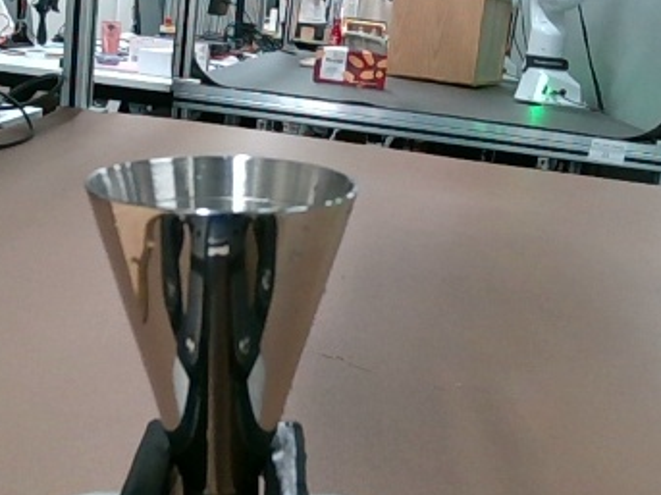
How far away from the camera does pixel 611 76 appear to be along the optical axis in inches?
88.87

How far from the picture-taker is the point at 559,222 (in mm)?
854

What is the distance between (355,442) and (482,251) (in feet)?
1.22

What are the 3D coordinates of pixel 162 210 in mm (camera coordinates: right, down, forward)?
(-24, -5, 105)

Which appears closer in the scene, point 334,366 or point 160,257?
point 160,257

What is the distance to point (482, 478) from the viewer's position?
1.140 ft

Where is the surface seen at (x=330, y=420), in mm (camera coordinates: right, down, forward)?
(-1, 84, 374)

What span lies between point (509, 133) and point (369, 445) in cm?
150.0

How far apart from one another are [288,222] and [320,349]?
34.7cm

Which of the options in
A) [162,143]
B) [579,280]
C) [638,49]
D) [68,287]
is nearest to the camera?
[68,287]

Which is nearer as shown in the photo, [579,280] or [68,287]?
[68,287]

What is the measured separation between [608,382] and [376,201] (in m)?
0.41

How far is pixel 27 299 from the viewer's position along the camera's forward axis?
0.46m

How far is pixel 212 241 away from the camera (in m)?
0.10

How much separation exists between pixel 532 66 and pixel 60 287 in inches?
83.50

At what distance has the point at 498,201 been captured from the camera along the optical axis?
915mm

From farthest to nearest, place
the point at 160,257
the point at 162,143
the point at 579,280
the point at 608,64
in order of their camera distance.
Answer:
1. the point at 608,64
2. the point at 162,143
3. the point at 579,280
4. the point at 160,257

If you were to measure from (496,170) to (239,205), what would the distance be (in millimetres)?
1030

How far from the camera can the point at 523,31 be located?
263.6cm

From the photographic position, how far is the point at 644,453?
1.280 feet

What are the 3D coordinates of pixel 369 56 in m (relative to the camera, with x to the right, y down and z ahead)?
(0.120, -0.606, 2.339)

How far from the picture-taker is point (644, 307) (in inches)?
23.95

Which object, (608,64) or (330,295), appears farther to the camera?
(608,64)
